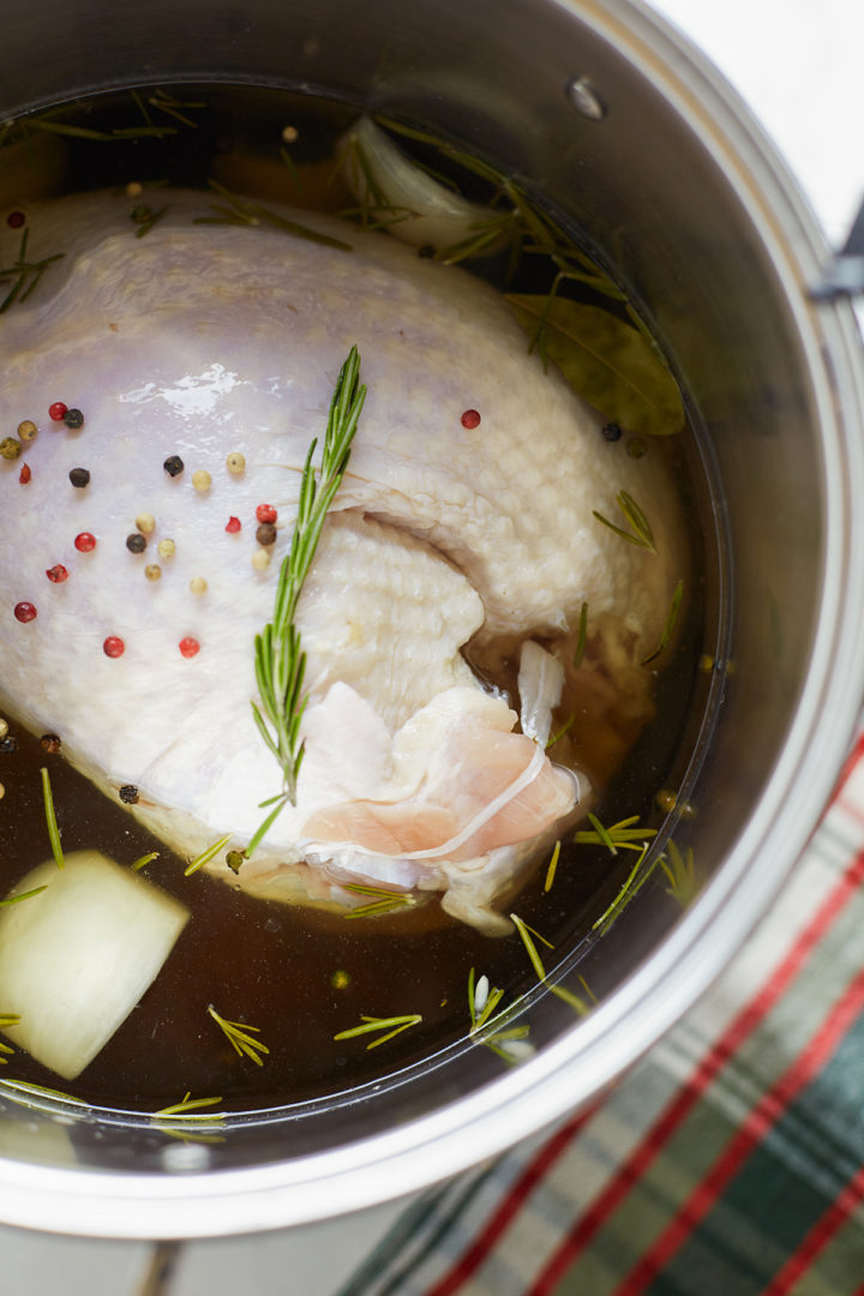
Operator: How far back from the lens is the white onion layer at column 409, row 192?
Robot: 41.9 centimeters
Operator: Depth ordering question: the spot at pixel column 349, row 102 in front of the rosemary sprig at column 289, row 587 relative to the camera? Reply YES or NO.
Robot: NO
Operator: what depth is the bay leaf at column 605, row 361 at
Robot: 41.7 centimeters
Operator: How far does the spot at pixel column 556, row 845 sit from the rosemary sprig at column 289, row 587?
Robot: 11.0 centimeters
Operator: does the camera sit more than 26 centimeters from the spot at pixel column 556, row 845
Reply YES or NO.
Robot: YES
